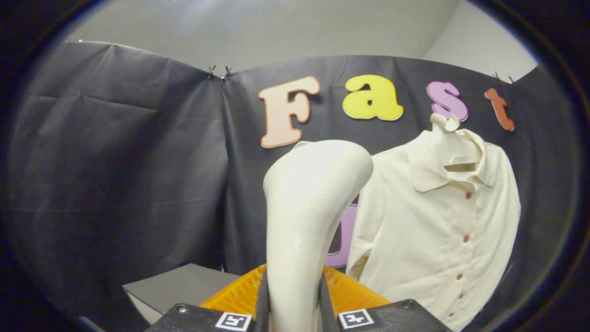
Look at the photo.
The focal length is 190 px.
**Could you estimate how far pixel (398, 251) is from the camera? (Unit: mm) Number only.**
274

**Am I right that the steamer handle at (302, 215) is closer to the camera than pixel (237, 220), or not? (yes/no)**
yes

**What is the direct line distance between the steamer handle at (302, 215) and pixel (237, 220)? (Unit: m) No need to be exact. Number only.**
0.66

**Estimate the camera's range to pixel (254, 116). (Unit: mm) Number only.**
800

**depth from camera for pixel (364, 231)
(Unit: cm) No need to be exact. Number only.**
31

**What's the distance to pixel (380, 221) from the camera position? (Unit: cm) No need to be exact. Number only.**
31

